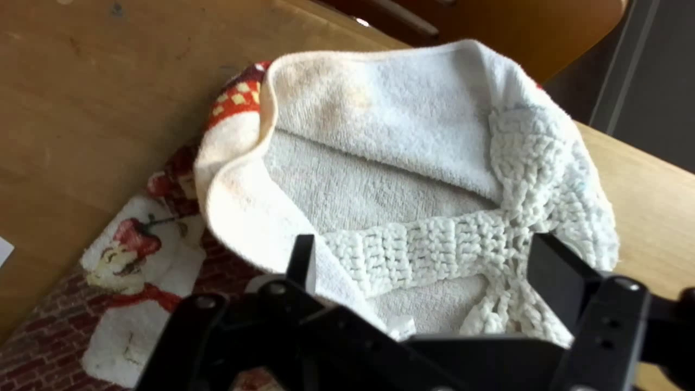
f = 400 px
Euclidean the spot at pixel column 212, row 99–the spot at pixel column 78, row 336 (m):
0.17
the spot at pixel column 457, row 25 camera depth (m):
0.34
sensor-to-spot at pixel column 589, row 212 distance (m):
0.26
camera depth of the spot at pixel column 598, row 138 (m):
0.30
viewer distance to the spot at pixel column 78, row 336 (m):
0.25
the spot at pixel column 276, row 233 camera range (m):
0.24
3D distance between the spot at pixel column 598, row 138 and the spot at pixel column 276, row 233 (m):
0.25
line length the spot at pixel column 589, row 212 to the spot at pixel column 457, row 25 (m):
0.19
